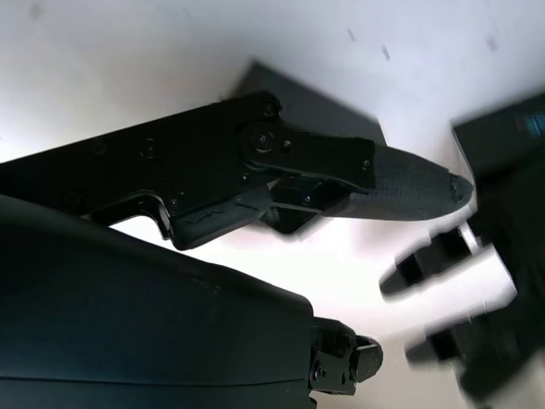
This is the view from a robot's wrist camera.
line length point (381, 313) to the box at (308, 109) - 56.6 cm
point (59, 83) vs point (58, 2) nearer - point (58, 2)
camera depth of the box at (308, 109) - 18.5 cm
